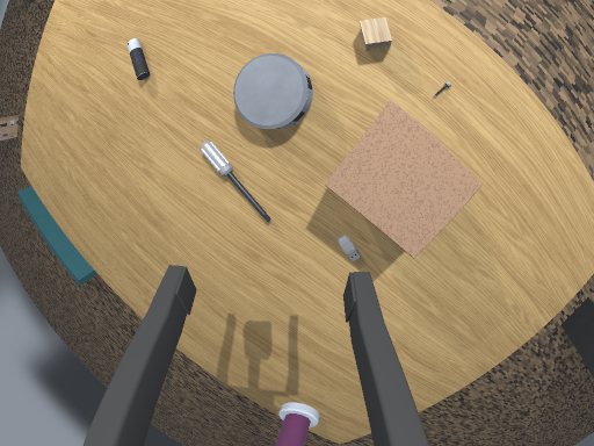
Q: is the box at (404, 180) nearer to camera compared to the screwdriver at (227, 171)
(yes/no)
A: yes
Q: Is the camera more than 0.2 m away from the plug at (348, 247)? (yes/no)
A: yes
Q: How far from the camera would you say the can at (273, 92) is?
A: The depth is 25.5 cm.
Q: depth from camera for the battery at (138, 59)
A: Estimated at 29.3 cm.
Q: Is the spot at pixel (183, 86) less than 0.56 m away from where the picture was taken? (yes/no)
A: yes
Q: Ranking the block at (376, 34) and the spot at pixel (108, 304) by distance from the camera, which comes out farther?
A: The spot at pixel (108, 304), I'd say.
